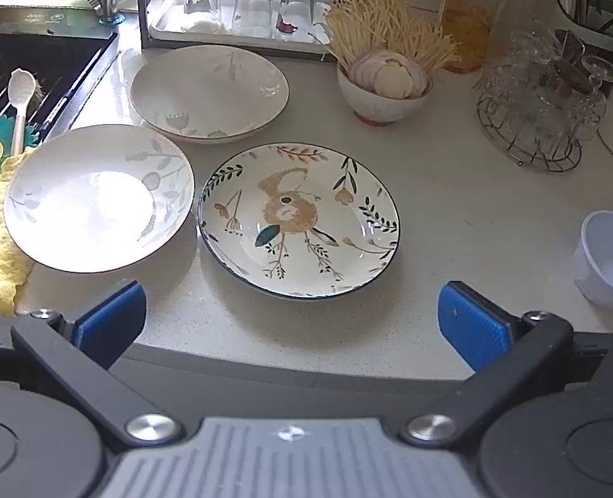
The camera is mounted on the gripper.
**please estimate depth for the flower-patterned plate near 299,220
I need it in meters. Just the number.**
0.456

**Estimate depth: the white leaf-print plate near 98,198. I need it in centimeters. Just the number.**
44.1

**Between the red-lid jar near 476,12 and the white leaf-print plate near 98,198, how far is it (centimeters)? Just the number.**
57.3

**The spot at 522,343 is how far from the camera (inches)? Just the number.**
3.5

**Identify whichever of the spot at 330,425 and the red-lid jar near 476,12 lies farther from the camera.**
red-lid jar near 476,12

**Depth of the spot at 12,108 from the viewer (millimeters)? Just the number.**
619

